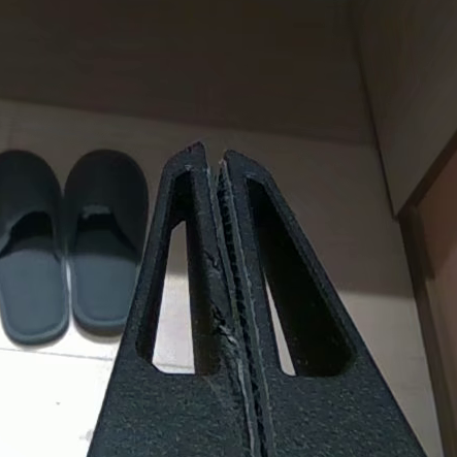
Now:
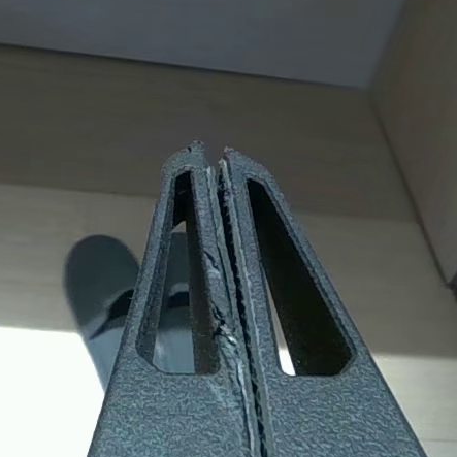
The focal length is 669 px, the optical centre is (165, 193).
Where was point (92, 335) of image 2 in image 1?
out of view
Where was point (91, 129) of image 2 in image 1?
[30, 33]
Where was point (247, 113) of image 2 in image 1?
[206, 20]
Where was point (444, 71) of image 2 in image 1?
out of view
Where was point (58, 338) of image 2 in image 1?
out of view
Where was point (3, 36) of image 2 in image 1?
out of view
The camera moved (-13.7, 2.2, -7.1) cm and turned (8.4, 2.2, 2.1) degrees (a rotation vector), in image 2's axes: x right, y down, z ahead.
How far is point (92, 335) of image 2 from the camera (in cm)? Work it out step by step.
Match in image 1: out of view, so can't triangulate
Depth: about 85.3 cm
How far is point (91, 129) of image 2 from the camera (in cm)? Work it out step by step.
Match in image 1: (30, 33)
Lens distortion: small
With the camera's turn undone = (30, 33) rotated by (-8.4, -2.2, -2.1) degrees = (3, 138)
Disparity in x = 3 - 91 = -88 px
Pixels from centre = 3 - 165 = -162 px
Depth = (focal length * move right - pixels from centre * move ahead) / disparity = (669 * (-13.7) - (-162) * (-7.1)) / (-88) = (-9165.3 - 1150.2) / (-88) = -10315.5 / (-88) = 117.2 cm
